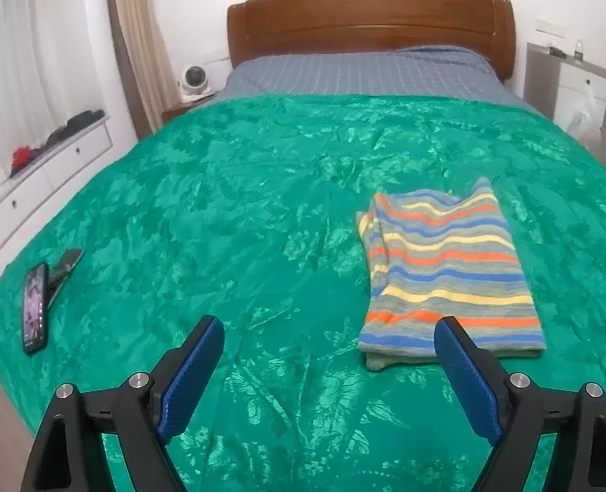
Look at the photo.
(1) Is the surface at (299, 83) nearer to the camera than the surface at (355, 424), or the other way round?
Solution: the surface at (355, 424)
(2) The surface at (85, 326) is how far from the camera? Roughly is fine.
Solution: 0.30 metres
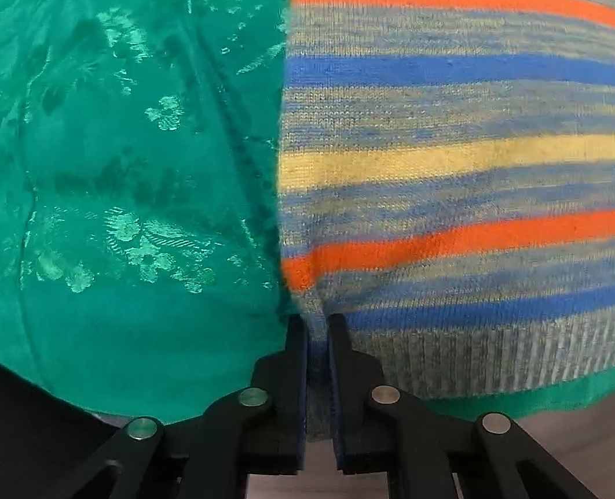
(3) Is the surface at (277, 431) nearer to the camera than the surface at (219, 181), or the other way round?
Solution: the surface at (277, 431)
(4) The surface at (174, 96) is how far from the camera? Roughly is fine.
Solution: 0.10 metres
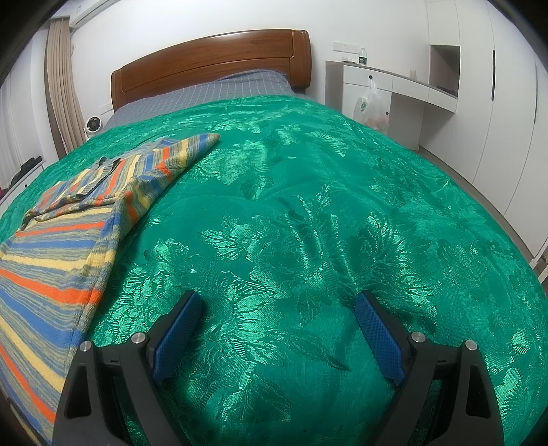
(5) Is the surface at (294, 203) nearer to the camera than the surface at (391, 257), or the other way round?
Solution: the surface at (391, 257)
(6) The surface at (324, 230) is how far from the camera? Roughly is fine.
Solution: 0.13 metres
